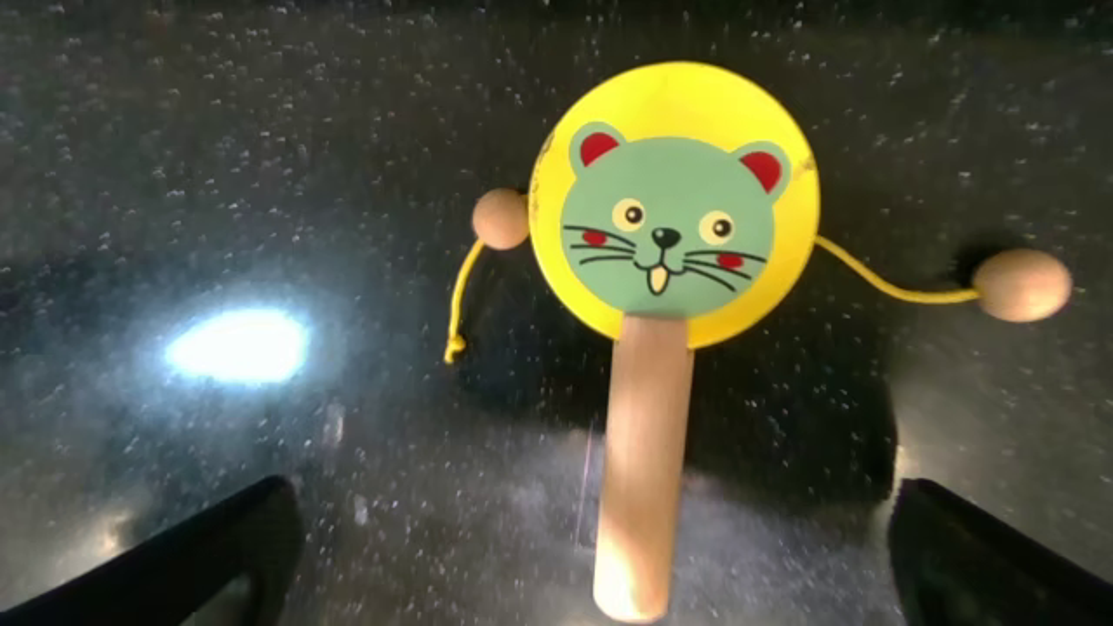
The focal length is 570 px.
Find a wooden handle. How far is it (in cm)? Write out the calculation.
Position in the image: (639, 470)
Edge pixels: (604, 466), (680, 473)
Size in the image = sqrt((680 - 604)**2 + (473 - 466)**2) = 76 px
True size ~ 1.3 cm
Distance from the camera = focal length * true size / size in the image = 570 * 1.3 / 76 = 9.8 cm
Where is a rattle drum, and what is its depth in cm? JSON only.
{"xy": [668, 207], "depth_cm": 9.2}
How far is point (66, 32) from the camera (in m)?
0.130
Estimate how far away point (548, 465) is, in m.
0.123
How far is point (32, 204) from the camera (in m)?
0.143
